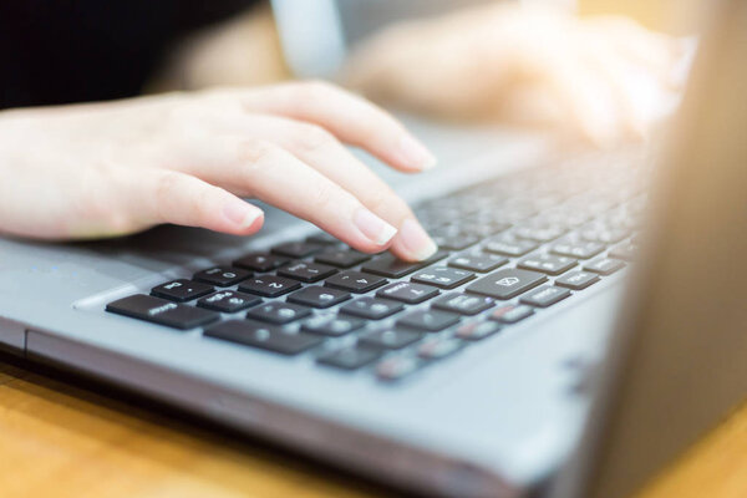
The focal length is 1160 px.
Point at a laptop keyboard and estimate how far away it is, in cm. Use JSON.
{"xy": [423, 298], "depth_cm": 36.8}
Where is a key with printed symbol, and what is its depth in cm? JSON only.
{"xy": [263, 336], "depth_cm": 33.9}
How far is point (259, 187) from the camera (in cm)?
44.0
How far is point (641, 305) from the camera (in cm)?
27.0
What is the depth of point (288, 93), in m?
0.519
